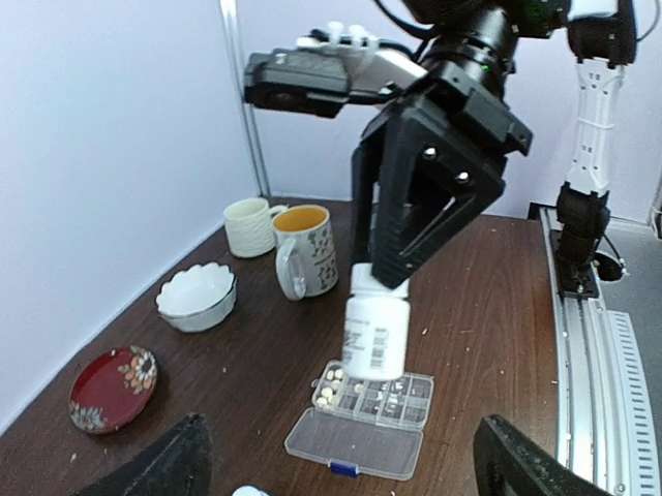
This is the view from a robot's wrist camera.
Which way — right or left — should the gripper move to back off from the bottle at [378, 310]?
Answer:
left
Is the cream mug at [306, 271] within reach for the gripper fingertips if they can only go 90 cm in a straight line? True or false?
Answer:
true
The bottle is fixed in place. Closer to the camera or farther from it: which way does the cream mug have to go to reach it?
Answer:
closer
